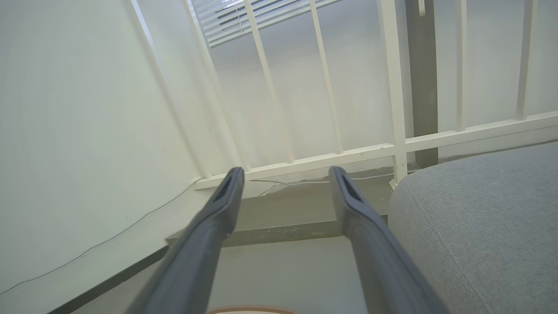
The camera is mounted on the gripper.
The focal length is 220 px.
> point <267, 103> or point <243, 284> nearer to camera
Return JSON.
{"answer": "point <243, 284>"}
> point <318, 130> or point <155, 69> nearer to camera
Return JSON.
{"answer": "point <155, 69>"}
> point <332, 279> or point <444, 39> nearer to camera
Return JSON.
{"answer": "point <332, 279>"}
